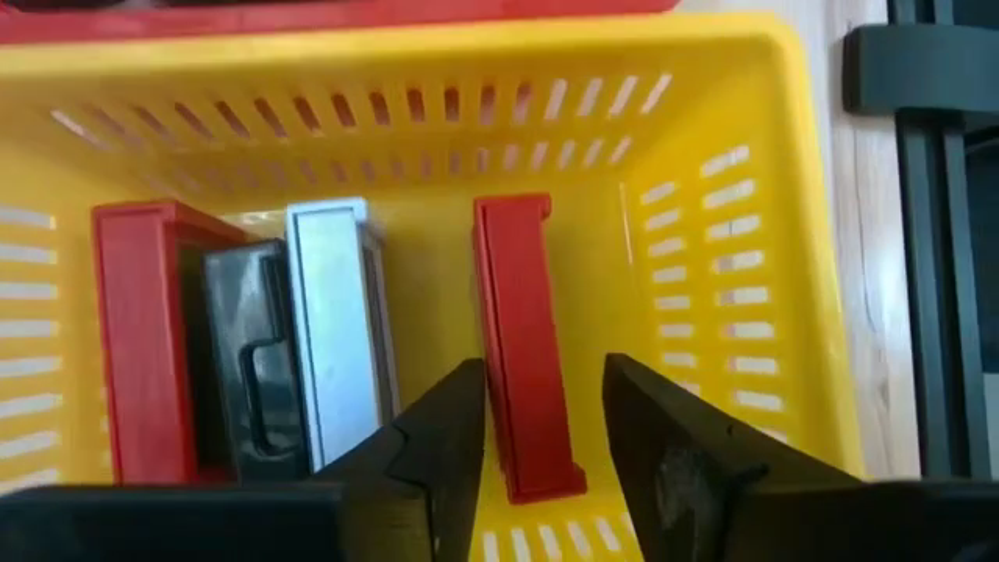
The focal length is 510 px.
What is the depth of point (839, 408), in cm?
8.6
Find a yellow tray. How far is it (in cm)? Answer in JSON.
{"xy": [636, 116], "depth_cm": 11.0}
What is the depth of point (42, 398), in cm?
9.3
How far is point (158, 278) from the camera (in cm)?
9.6
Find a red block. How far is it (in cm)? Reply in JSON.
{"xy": [547, 476], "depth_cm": 9.6}
